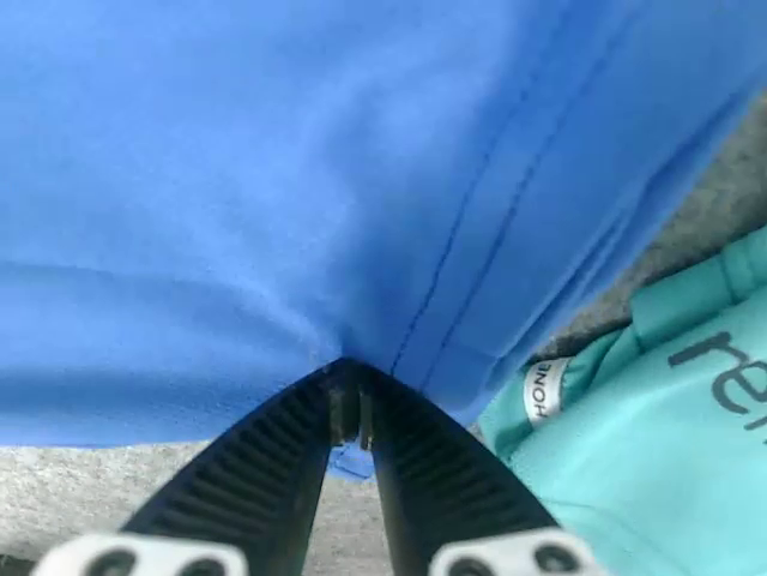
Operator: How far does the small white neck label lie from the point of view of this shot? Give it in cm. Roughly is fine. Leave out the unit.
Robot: 13
